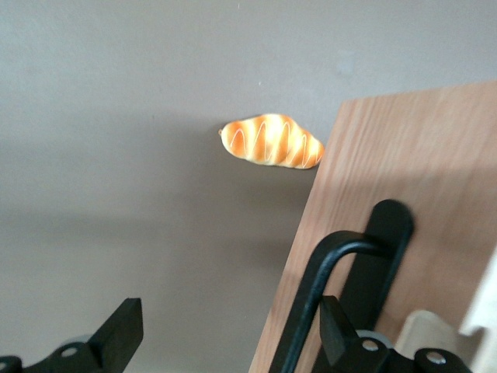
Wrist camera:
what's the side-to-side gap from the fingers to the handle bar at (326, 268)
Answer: right: 4.9 centimetres
